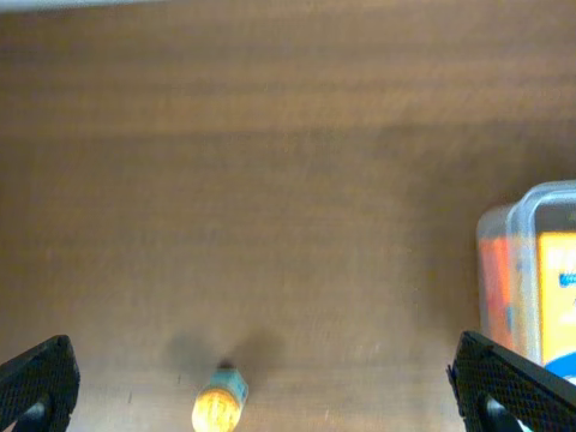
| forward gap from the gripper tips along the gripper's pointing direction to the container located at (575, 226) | 191 mm |
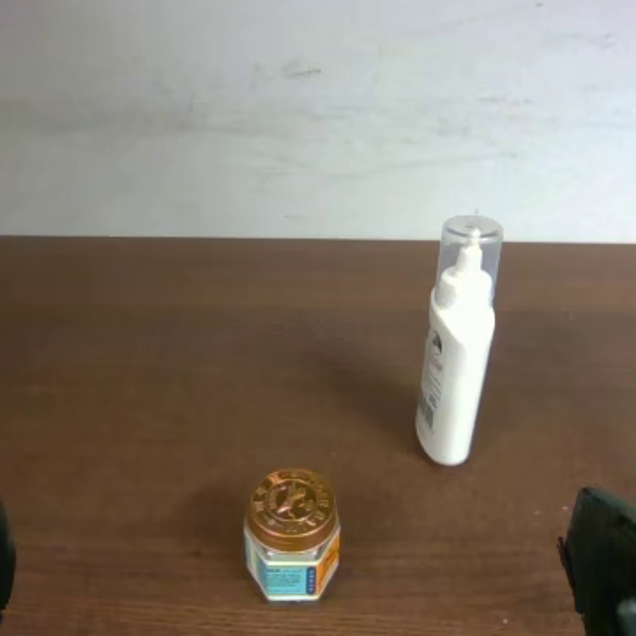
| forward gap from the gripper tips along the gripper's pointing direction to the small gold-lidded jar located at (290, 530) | 112 mm |
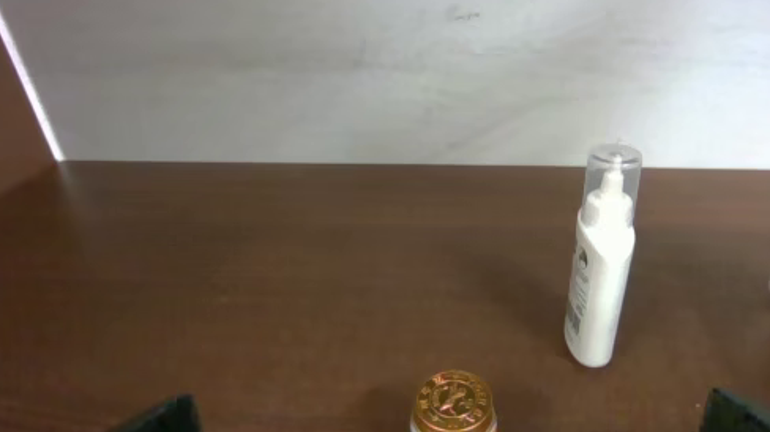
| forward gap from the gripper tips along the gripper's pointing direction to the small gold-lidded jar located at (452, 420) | 114 mm |
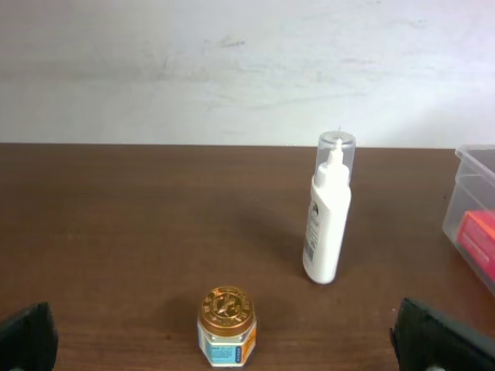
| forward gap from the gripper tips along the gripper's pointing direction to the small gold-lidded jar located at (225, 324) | 111 mm |
